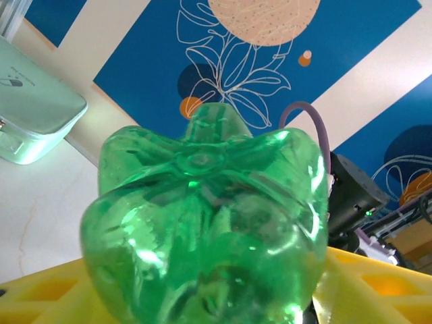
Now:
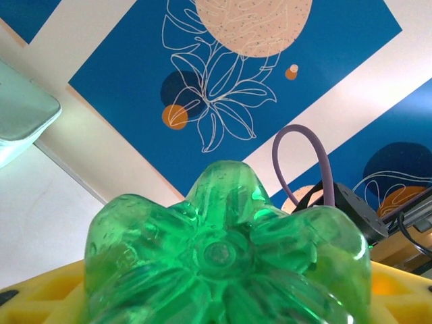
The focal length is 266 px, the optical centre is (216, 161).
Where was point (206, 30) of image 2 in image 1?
[218, 22]
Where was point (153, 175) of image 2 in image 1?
hidden
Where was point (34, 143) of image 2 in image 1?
[64, 138]
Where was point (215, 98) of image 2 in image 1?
[230, 88]
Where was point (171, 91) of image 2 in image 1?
[187, 84]
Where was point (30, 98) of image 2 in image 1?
[60, 97]
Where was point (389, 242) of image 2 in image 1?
[418, 232]
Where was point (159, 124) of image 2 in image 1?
[177, 116]
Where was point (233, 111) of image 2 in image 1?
[248, 101]
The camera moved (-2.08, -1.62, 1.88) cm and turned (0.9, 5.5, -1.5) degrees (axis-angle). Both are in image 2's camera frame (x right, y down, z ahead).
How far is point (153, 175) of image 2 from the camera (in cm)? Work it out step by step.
In image 1: hidden, so can't triangulate
Depth ≈ 68.6 cm
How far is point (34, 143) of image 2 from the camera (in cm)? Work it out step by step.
In image 1: (64, 138)
Lens distortion: small
With the camera's turn undone = (64, 138) rotated by (-0.9, -5.5, 1.5) degrees = (29, 136)
Shift in y = 136 - 143 = -7 px, too small to triangulate
Depth ≈ 59.7 cm
